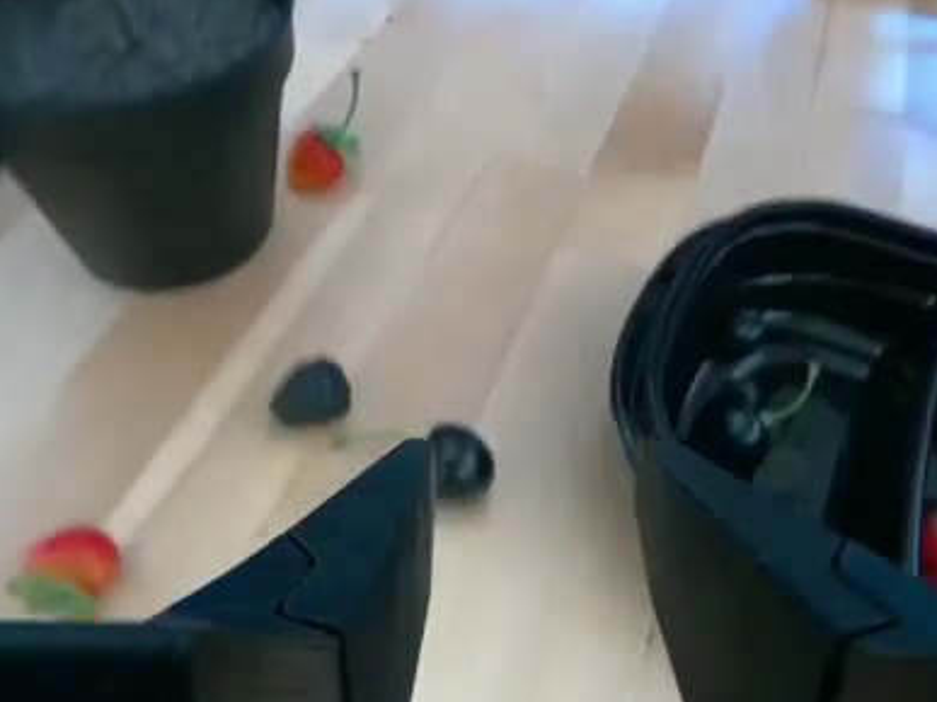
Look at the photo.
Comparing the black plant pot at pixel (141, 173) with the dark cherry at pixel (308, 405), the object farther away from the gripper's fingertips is the black plant pot.
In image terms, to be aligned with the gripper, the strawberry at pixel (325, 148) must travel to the right.
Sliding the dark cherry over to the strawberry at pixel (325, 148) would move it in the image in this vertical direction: up.
